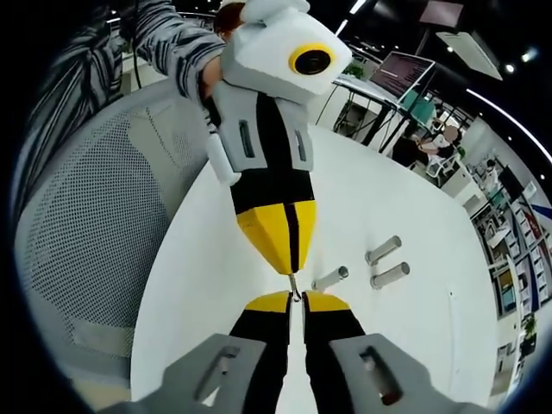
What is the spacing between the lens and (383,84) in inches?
20.60

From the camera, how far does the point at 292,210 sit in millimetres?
116

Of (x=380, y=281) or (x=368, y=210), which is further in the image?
(x=368, y=210)

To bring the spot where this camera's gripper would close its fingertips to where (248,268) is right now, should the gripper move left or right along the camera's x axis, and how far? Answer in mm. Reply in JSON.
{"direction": "left", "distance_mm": 50}

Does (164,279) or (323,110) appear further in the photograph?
(323,110)

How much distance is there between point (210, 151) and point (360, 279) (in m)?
0.25

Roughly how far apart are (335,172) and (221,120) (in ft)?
1.07

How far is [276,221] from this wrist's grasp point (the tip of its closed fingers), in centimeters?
6.1

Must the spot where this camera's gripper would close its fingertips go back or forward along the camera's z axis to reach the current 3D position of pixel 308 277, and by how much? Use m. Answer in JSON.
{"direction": "forward", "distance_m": 0.098}

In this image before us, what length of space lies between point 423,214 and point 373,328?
37.9cm

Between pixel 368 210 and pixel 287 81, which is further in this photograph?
pixel 368 210

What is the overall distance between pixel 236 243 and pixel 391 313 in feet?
0.83

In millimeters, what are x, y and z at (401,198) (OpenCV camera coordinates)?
(306, -32, 420)

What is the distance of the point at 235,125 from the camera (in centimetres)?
9.6

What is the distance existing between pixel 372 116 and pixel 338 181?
1980 mm

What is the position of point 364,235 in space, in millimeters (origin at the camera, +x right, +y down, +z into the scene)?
(135, 42, 297)

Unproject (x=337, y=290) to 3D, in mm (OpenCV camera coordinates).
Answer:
(68, 107, 223)

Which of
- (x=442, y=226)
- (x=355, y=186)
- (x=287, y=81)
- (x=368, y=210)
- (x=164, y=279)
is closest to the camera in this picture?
(x=287, y=81)

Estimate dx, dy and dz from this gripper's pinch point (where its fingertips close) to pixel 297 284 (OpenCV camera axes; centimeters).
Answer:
(1.0, 2.9, 8.9)

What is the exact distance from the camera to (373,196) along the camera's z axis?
0.38 meters

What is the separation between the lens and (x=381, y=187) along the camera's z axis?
0.41m

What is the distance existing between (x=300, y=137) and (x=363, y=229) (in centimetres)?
23.0

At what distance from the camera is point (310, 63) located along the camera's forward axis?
0.08 metres

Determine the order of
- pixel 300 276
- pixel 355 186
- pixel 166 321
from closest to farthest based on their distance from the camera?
pixel 166 321, pixel 300 276, pixel 355 186

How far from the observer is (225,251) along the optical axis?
213mm

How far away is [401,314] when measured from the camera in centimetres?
21.9

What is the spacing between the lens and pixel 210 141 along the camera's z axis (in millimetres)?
91
